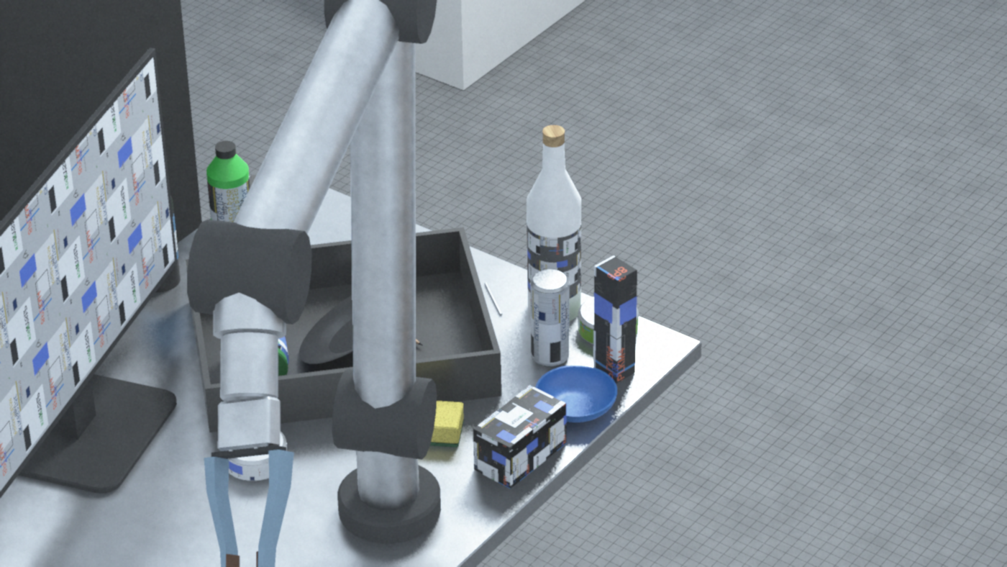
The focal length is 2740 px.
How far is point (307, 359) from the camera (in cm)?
378.7
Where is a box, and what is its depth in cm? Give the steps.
Location: (615, 318)
Endpoints: (593, 319), (636, 319)
Size in pixels = 636 - 593 = 43 px
Actual size: about 5.8 cm
Distance from the camera = focal length * actual size / size in pixels = 2740 * 5.8 / 43 = 369.6 cm
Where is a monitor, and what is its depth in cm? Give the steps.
Location: (85, 296)
Endpoints: (88, 119), (88, 491)
Size in pixels = 491 - 119 = 372 px
Actual size: about 49.1 cm
Distance from the camera = focal length * actual size / size in pixels = 2740 * 49.1 / 372 = 361.7 cm
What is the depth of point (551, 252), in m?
3.80
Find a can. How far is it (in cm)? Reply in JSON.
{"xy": [549, 317], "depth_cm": 374.2}
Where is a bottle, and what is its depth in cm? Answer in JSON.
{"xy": [226, 183], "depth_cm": 401.1}
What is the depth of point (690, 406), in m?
4.71
